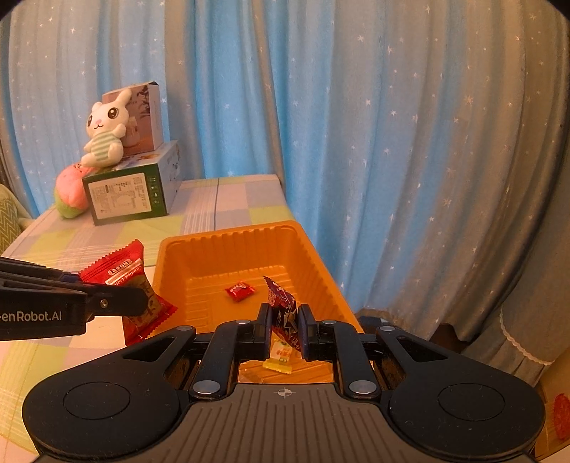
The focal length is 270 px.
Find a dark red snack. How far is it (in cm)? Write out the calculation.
Location: (240, 290)
Endpoints: (230, 296), (250, 285)
Apparent size = sqrt((250 - 230)^2 + (296 - 285)^2) = 23 px
Physical size ≈ 3.2 cm
Depth = focal length * physical size / apparent size = 270 * 3.2 / 23 = 37.6 cm
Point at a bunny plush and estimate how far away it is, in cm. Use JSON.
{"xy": [107, 119], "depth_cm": 45.9}
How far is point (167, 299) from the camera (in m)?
0.306
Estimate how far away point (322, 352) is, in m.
0.094
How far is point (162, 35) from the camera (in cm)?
59.1
